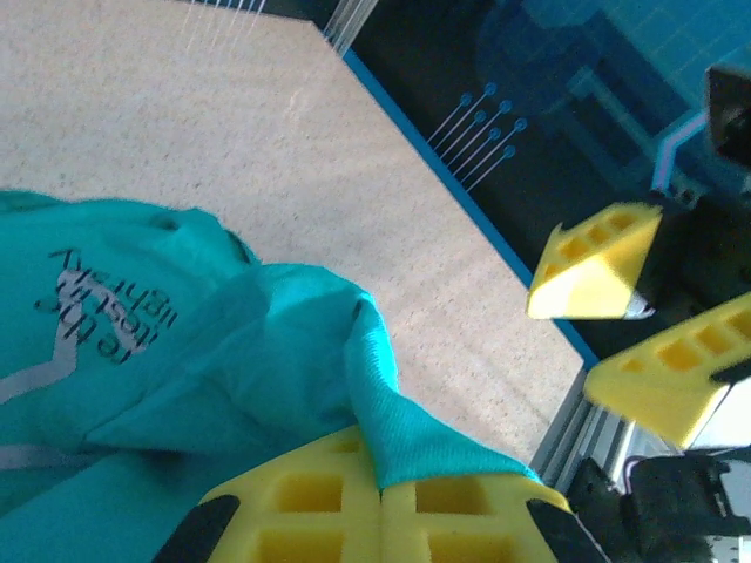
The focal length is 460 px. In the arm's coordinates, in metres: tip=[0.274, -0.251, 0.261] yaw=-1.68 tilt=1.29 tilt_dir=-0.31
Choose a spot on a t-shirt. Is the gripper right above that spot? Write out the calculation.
T-shirt: at (399, 428)
Where the gripper would land: below the picture
Offset right in the picture ≈ -0.008 m
Offset up in the picture ≈ -0.004 m
Picture right, in the arm's axes = (cos(yaw), sin(yaw)) = (cos(-1.68), sin(-1.68)) = (-0.109, -0.994)
Picture up, in the arm's axes = (-sin(yaw), cos(yaw)) = (0.994, -0.109)
Move = offset right * picture right + offset up * picture up = -0.008 * (-0.109, -0.994) + (-0.004) * (0.994, -0.109) = (-0.003, 0.008) m
Goal = tip + move = (0.274, -0.251) + (-0.003, 0.008) = (0.271, -0.243) m
Length of the move = sqrt((-0.003)^2 + 0.008^2) = 0.009 m
Lined up (within 0.02 m)? 0.009 < 0.02, so yes
